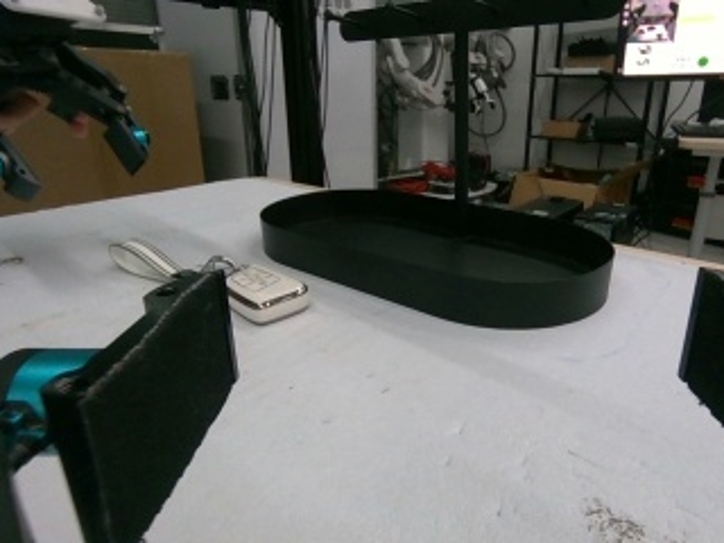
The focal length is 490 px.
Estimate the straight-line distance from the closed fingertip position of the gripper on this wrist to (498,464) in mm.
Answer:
101

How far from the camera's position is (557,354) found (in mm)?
251

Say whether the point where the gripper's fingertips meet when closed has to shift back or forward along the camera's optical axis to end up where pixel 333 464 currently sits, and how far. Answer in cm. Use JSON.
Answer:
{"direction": "forward", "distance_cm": 7.4}

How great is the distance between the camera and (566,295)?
0.271 m

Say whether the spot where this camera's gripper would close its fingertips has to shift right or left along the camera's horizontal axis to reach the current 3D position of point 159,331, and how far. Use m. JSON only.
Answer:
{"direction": "left", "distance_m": 0.047}

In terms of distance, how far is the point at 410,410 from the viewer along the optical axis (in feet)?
0.700

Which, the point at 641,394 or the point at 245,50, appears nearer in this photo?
the point at 641,394

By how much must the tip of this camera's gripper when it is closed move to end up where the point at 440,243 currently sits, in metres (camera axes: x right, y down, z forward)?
(0.051, -0.031, 0.320)

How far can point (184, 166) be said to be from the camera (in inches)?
86.30

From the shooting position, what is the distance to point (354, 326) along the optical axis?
0.952 ft

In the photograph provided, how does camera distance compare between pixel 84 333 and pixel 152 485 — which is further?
pixel 84 333

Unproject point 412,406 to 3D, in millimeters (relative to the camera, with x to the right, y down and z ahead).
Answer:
(23, 60, 217)

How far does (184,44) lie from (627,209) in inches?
88.52

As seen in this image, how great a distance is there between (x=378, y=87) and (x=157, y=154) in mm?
1599

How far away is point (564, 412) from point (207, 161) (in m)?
2.783

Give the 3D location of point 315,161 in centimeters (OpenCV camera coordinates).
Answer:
(-13.7, -33.5, 152.1)

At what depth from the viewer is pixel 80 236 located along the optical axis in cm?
48.9

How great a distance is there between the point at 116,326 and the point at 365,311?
0.147 m

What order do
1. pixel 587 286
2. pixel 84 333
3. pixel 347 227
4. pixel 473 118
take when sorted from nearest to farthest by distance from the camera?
1. pixel 587 286
2. pixel 84 333
3. pixel 347 227
4. pixel 473 118

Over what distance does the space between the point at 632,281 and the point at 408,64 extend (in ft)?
9.946

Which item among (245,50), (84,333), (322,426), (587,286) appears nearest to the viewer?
(322,426)

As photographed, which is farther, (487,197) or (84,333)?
(487,197)

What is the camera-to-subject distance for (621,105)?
3.030 meters

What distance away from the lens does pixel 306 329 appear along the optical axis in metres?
0.291

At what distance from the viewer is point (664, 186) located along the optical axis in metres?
2.624

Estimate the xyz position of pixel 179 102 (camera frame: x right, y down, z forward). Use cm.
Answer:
(-75.6, -70.6, 212.5)

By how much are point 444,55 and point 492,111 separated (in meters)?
0.578
